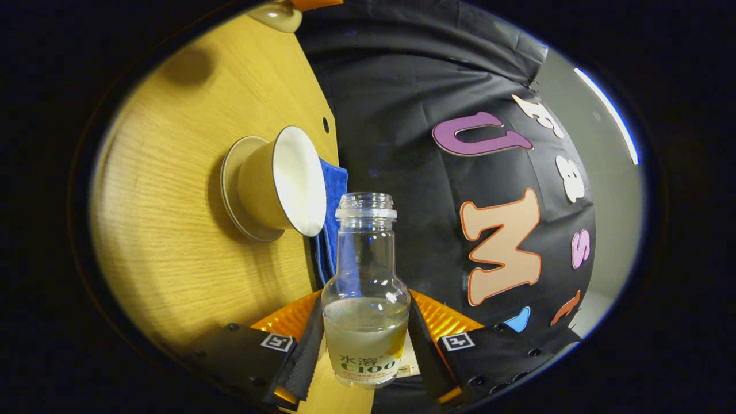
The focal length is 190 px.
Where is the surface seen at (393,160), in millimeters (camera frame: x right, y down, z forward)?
(76, -185, 560)

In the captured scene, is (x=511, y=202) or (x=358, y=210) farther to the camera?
(x=511, y=202)

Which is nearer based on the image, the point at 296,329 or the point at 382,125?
the point at 296,329

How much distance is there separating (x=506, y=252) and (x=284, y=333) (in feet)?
1.922

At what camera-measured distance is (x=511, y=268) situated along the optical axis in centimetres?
41.7

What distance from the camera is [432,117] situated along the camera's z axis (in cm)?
57.2

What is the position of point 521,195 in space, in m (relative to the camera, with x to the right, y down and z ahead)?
(0.497, -0.058, 0.445)

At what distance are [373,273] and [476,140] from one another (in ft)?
1.963

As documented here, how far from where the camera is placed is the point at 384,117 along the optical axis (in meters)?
0.605

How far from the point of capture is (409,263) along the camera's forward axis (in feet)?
1.596

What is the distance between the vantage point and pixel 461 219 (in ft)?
1.560

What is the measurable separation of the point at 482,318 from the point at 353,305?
57.8 cm

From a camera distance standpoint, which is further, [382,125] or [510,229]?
[382,125]

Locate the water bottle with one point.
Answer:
(366,299)

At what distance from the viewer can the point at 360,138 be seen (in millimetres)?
605

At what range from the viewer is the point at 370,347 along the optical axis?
85 millimetres

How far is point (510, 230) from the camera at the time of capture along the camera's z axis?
0.436 meters

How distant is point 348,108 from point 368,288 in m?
0.764
